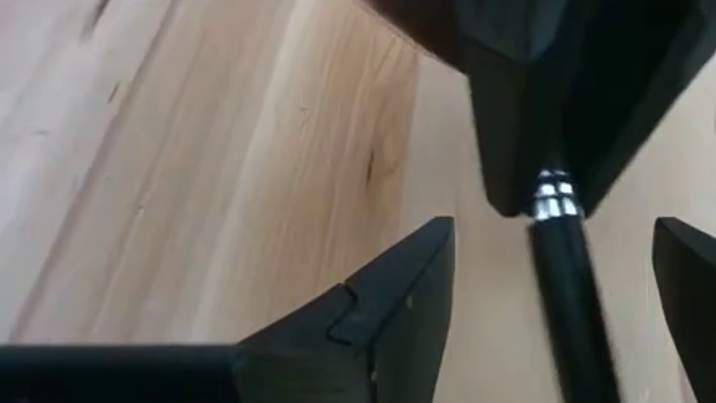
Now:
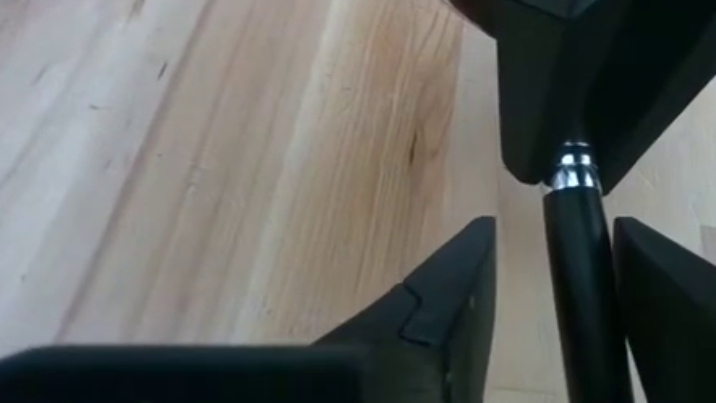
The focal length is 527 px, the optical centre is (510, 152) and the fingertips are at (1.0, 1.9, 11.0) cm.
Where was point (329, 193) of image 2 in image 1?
[284, 212]
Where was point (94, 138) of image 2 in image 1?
[41, 161]
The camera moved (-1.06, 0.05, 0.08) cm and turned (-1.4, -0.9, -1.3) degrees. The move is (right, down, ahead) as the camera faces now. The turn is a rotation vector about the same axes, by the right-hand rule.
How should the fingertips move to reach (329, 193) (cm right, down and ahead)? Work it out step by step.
Same point in image 1: (284, 212)
Lens distortion: small
With the camera's turn undone = (284, 212) rotated by (1.4, 0.9, 1.3) degrees = (293, 194)
Shift in x = 293 - 329 = -36 px
Pixels from centre = 293 - 510 = -217 px
Depth = (focal length * move right - pixels from centre * move ahead) / shift = (527 * (-1.06) - (-217) * 0.08) / (-36) = (-558.62 - (-17.36)) / (-36) = -541.26 / (-36) = 15.0 cm
Right of the camera = (x - centre x) * depth / focal length = (329 - 510) * 15.0 / 527 = -5.2 cm
Down from the camera = (y - centre y) * depth / focal length = (193 - 152) * 15.0 / 527 = 1.2 cm
Offset = (right, down, depth) - fingertips = (-5.2, 1.2, 15.0) - (1.0, 1.9, 11.0) = (-6.2, -0.7, 4.0) cm
Between the fingers? no
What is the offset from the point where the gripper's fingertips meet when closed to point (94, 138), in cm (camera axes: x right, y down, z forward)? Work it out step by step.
Same point in image 1: (41, 161)
Lens distortion: small
With the camera's turn undone = (41, 161) rotated by (1.4, 0.9, 1.3) degrees = (56, 138)
Shift in x = 56 - 94 = -38 px
Pixels from centre = 56 - 510 = -454 px
Depth = (focal length * move right - pixels from centre * move ahead) / shift = (527 * (-1.06) - (-454) * 0.08) / (-38) = (-558.62 - (-36.32)) / (-38) = -522.3 / (-38) = 13.7 cm
Right of the camera = (x - centre x) * depth / focal length = (94 - 510) * 13.7 / 527 = -10.8 cm
Down from the camera = (y - centre y) * depth / focal length = (138 - 152) * 13.7 / 527 = -0.4 cm
Offset = (right, down, depth) - fingertips = (-10.8, -0.4, 13.7) - (1.0, 1.9, 11.0) = (-11.8, -2.3, 2.7) cm
Between the fingers? no
